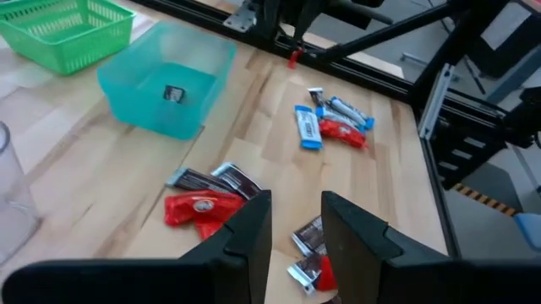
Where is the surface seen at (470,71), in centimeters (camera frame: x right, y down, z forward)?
(234.2, -98.6, 321.3)

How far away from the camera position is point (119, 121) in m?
0.35

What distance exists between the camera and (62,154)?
30.1cm

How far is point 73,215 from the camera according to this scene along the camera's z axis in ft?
0.86

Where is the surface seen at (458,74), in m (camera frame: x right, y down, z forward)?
(2.132, -0.916, 3.113)

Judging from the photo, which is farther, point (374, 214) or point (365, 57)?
point (365, 57)

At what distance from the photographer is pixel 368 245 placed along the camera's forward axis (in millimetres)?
65

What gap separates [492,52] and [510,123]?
3440mm

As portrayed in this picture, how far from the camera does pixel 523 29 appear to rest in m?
2.86

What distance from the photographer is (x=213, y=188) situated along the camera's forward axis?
0.31 meters

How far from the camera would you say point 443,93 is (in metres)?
0.53

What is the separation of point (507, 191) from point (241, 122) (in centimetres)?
220.3

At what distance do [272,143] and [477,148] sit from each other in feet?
1.68

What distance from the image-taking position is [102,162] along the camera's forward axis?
1.008ft

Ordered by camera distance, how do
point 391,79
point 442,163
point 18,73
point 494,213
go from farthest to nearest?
1. point 494,213
2. point 442,163
3. point 391,79
4. point 18,73

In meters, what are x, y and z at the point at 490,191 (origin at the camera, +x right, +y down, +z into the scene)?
(1.446, 0.245, 1.798)

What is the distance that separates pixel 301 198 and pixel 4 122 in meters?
0.35

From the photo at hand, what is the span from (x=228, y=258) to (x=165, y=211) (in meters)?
0.26

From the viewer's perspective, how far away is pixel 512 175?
2.00 m

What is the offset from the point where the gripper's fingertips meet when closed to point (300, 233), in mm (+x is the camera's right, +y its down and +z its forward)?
(21, 70, 200)

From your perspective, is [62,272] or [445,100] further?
[445,100]

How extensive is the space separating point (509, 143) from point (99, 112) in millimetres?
798

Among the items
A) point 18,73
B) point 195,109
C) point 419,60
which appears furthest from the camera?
point 419,60

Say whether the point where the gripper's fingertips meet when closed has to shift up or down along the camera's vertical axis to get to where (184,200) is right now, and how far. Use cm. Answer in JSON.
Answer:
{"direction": "down", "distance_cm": 2.8}

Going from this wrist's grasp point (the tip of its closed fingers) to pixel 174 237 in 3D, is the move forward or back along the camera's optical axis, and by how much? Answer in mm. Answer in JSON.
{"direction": "forward", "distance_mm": 164}

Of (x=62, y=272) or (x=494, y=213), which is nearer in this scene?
(x=62, y=272)

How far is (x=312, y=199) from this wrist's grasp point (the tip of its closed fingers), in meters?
0.25
